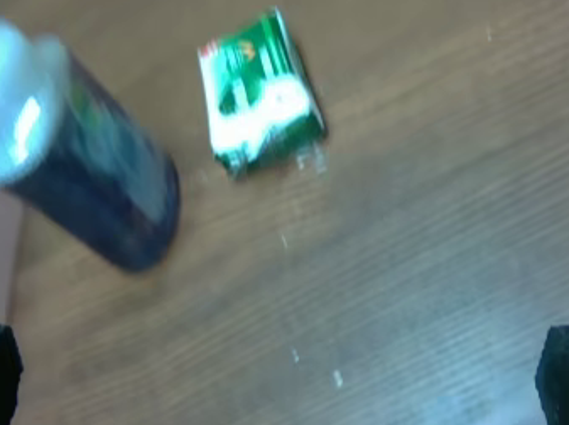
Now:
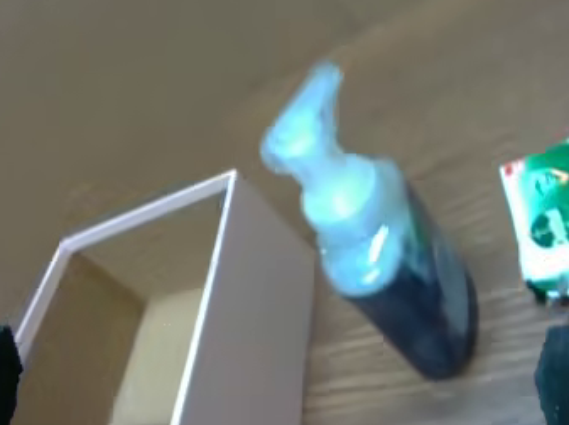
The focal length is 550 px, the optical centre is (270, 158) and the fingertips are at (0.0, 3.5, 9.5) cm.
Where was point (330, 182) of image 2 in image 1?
out of view
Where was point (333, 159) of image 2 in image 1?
out of view
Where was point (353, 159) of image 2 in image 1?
out of view
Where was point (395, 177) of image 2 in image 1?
[57, 52]
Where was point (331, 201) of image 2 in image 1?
out of view
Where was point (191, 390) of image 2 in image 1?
out of view
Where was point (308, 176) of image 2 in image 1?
out of view
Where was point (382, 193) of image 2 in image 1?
[23, 57]
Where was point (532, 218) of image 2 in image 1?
[220, 92]
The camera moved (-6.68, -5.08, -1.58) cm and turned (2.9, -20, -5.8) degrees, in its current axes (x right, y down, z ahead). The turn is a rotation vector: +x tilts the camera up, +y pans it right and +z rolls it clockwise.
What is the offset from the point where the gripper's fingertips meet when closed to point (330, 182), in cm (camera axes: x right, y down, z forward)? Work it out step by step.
Match in image 1: out of view, so can't triangulate
Depth by eye ≈ 25.8 cm
Right of the camera = (x - centre x) · depth / focal length = (330 - 270) · 25.8 / 550 = 2.8 cm
Down from the camera = (y - centre y) · depth / focal length = (182 - 158) · 25.8 / 550 = 1.1 cm
Offset = (right, down, depth) - fingertips = (2.8, 1.1, 25.8) - (0.0, 3.5, 9.5) = (2.8, -2.4, 16.3) cm
Would the fingertips close on that exact spot? no
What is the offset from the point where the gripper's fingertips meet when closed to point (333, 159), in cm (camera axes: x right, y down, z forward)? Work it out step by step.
Match in image 1: out of view, so can't triangulate
Depth by eye ≈ 25.5 cm
Right of the camera = (x - centre x) · depth / focal length = (333 - 270) · 25.5 / 550 = 2.9 cm
Down from the camera = (y - centre y) · depth / focal length = (159 - 158) · 25.5 / 550 = 0.0 cm
Offset = (right, down, depth) - fingertips = (2.9, 0.0, 25.5) - (0.0, 3.5, 9.5) = (2.9, -3.5, 16.0) cm
Would the fingertips close on that exact spot? no
